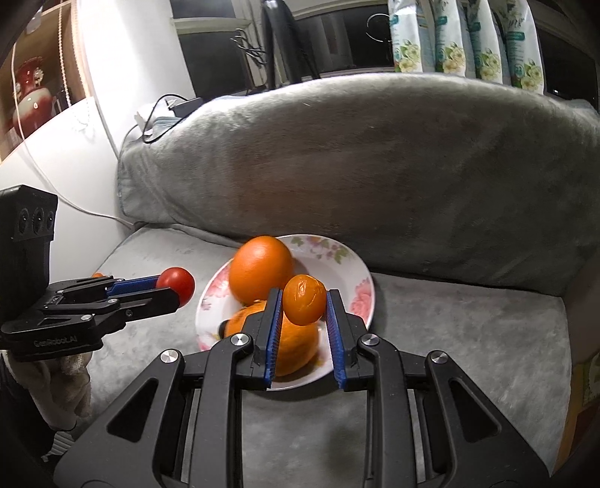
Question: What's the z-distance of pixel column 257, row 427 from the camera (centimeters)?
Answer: 14.2 cm

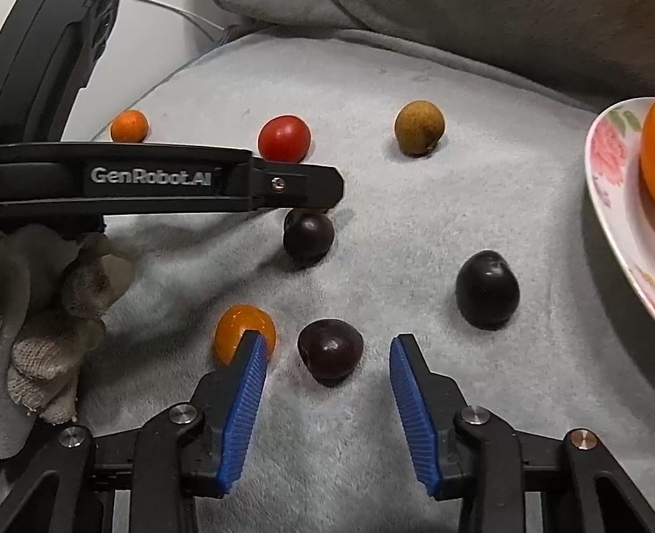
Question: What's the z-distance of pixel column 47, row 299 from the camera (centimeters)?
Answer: 11.2 cm

